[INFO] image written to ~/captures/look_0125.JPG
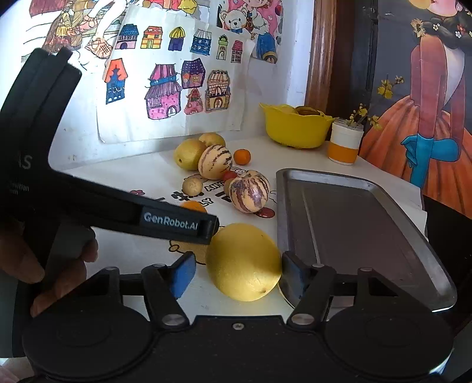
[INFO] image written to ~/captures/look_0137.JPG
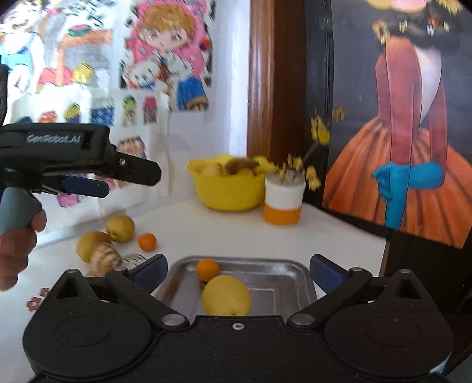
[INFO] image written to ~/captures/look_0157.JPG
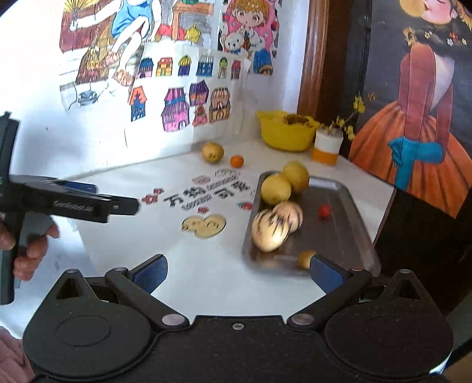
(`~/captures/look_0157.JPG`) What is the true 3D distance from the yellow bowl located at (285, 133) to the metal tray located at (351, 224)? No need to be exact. 35 cm
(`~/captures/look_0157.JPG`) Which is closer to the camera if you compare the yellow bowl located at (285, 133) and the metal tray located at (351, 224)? the metal tray
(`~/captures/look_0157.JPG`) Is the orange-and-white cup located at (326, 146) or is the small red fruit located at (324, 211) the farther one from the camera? the orange-and-white cup
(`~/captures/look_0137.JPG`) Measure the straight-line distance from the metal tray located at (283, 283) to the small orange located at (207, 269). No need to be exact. 11 cm
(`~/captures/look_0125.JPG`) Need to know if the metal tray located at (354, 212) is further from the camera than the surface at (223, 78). no
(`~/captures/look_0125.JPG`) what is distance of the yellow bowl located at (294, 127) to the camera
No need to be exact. 50 cm
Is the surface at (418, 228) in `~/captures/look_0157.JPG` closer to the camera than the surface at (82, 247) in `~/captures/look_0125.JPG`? no
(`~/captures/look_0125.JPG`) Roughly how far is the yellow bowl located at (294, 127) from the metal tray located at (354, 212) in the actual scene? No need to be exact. 29 cm
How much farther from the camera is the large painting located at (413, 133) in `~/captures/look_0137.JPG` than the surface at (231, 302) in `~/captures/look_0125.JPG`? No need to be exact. 33 cm
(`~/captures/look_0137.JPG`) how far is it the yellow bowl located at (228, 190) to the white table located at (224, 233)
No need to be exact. 9 cm
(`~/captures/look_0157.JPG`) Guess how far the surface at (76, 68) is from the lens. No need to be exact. 27 cm
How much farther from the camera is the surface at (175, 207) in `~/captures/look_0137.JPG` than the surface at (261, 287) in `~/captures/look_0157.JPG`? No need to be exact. 27 cm
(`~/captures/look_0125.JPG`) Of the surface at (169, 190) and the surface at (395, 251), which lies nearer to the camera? the surface at (395, 251)
